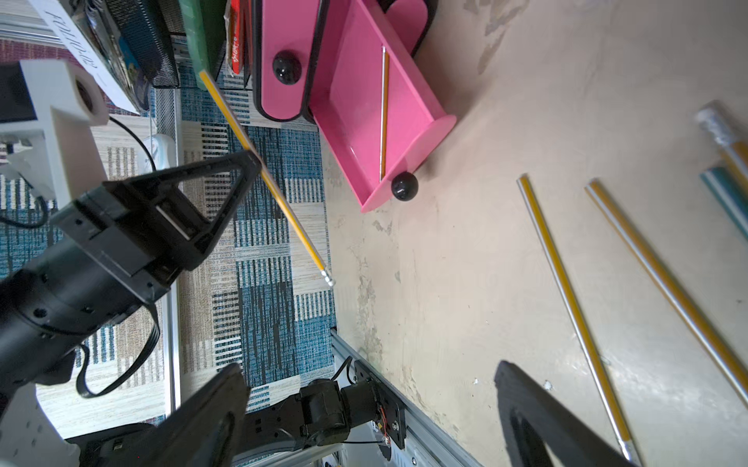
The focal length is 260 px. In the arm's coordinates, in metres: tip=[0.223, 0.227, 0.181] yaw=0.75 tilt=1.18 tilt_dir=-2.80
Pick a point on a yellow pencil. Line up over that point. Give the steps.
Yellow pencil: at (604, 385)
Going straight down, the gripper lands at: (619, 310)
Error right in the picture ≈ -0.003 m
Error up in the picture ≈ -0.048 m
Picture right, in the arm's axes = (cos(yaw), sin(yaw)) = (cos(0.75), sin(0.75)) = (0.732, 0.682)
Picture up, in the arm's axes = (-sin(yaw), cos(yaw)) = (-0.682, 0.732)
Move = error right × picture right + error up × picture up = -0.003 × (0.732, 0.682) + (-0.048) × (-0.682, 0.732) = (0.031, -0.037) m
New position = tip + move = (0.223, 0.227) + (0.031, -0.037) = (0.254, 0.190) m
Length of the move = √(0.031² + (-0.037)²) = 0.048 m
Lined up already (within 0.02 m)? 0.048 ≥ 0.02, so no
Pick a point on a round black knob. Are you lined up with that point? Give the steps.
Round black knob: at (286, 65)
Going straight down, the gripper lands at: (619, 310)
Error right in the picture ≈ -0.225 m
Error up in the picture ≈ 0.199 m
Picture right, in the arm's axes = (cos(yaw), sin(yaw)) = (cos(0.75), sin(0.75)) = (0.732, 0.682)
Picture up, in the arm's axes = (-sin(yaw), cos(yaw)) = (-0.682, 0.732)
Move = error right × picture right + error up × picture up = -0.225 × (0.732, 0.682) + 0.199 × (-0.682, 0.732) = (-0.300, -0.008) m
New position = tip + move = (0.223, 0.227) + (-0.300, -0.008) = (-0.077, 0.219) m
Length of the move = √((-0.300)² + (-0.008)²) = 0.300 m
Lined up (within 0.02 m)? 0.300 ≥ 0.02, so no
